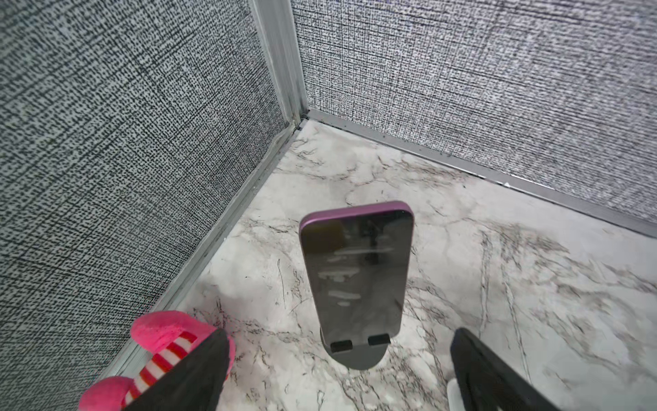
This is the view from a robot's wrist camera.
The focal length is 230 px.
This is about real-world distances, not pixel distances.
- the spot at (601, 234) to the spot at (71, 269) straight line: 64.8 cm
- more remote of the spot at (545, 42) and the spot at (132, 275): the spot at (132, 275)
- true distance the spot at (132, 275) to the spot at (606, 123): 63.0 cm
